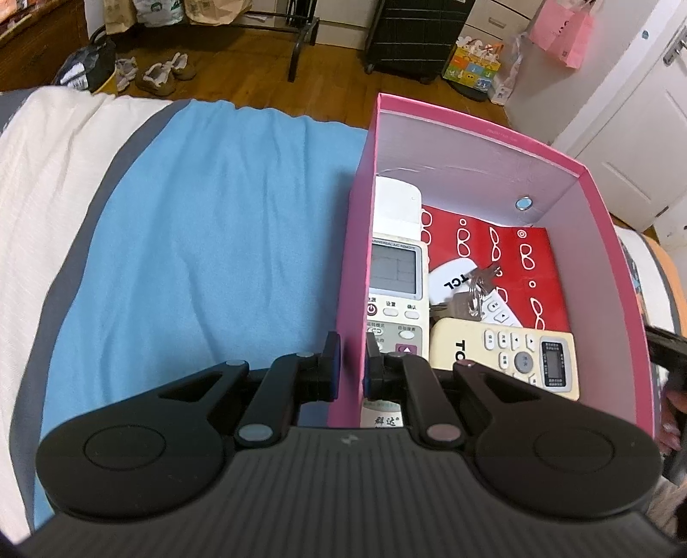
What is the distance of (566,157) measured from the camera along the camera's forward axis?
0.723 feet

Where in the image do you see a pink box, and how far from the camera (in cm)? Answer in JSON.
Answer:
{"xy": [601, 265], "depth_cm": 20.2}

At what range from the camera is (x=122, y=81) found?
32.25 inches

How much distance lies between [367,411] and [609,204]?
1721 millimetres

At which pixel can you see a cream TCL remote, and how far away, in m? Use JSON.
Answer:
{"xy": [506, 361], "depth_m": 0.185}

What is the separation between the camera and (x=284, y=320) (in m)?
0.221

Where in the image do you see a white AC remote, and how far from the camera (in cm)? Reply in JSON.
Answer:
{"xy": [396, 275], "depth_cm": 20.7}

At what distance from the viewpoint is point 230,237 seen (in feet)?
0.800

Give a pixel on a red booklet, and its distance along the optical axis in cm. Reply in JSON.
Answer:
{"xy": [510, 258], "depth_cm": 26.7}

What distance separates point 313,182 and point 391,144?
0.084 metres

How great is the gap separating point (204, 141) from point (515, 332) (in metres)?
0.326

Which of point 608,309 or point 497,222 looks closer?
point 608,309

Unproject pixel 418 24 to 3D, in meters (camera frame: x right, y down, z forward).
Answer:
(0.291, -0.963, 1.002)

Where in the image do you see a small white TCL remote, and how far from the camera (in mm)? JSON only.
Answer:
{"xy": [454, 278], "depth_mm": 237}

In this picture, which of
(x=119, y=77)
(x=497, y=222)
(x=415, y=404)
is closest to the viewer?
(x=415, y=404)

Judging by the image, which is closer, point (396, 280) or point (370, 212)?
point (370, 212)

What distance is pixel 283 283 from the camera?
0.770 ft

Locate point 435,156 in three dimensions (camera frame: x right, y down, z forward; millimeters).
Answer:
(72, -88, 243)

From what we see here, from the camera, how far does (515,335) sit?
0.195 meters

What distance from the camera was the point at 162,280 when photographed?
0.214 metres

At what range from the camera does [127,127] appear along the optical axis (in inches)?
10.90

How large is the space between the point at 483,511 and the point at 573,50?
1.415 m
